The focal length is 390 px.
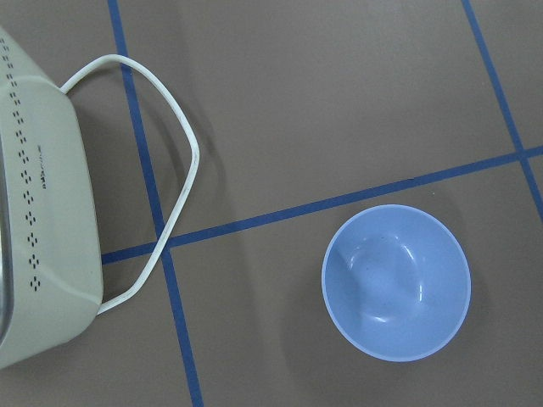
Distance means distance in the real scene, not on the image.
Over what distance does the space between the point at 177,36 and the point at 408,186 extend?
0.301m

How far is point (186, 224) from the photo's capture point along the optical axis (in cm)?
39.9

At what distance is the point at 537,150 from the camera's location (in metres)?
0.447

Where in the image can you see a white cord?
(195, 158)

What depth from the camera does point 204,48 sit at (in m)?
0.432

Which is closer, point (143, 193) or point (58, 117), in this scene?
point (58, 117)

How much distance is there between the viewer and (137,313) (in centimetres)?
38.1

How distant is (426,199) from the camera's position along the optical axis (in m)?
0.427

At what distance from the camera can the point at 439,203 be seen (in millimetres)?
428

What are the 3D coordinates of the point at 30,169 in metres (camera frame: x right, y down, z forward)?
(-0.156, -0.023, 0.254)

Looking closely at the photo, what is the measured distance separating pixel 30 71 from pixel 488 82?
46.3 cm

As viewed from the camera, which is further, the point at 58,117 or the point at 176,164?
the point at 176,164

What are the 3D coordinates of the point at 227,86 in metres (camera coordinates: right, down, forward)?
(-0.047, -0.129, 0.427)

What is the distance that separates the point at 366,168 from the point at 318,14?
7.34 inches

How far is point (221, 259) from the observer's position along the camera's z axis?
0.397 metres

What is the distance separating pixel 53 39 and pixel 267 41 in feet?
0.752

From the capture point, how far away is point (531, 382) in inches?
15.88

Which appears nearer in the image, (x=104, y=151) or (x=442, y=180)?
(x=104, y=151)
